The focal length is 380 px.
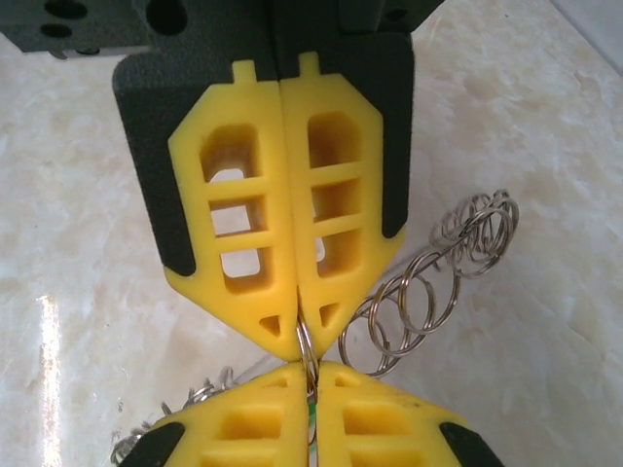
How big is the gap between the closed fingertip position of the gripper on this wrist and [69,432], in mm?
195

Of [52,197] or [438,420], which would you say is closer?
[438,420]

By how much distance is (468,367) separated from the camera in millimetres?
261

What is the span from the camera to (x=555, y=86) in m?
0.43

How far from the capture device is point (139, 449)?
0.06 m

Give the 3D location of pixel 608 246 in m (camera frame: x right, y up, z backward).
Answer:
(0.258, -0.008, -0.328)

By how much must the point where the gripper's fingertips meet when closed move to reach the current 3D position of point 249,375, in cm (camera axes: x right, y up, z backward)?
(-4.0, -5.1, -14.6)

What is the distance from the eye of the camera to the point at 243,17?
64 millimetres

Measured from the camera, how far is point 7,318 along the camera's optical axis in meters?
0.24

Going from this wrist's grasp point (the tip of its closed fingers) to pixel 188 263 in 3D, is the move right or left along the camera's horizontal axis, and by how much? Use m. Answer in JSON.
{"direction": "left", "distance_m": 0.025}

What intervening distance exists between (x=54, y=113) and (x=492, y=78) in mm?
434

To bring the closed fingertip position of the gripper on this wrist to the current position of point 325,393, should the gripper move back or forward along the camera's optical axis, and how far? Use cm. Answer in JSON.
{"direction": "back", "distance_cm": 2.0}

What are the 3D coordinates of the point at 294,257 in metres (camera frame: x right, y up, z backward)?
(-0.004, -0.004, -0.080)

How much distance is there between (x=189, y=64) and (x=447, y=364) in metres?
0.25

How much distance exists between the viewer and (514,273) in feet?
0.99

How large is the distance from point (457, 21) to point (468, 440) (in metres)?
0.53

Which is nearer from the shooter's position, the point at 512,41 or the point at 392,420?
the point at 392,420

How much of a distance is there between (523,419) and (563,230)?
0.17 m

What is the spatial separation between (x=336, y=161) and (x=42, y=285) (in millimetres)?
246

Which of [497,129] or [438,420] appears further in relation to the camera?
[497,129]

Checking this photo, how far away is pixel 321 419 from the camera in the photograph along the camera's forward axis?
0.07 metres

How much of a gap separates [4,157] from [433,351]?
35.0 cm

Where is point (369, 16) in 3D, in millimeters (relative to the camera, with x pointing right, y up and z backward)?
(10, 39, -68)

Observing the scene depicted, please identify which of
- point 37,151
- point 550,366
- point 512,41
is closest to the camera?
point 550,366

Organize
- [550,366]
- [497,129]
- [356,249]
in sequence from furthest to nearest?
[497,129] > [550,366] > [356,249]

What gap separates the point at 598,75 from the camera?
1.481ft

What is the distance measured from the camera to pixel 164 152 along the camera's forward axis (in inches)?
2.63
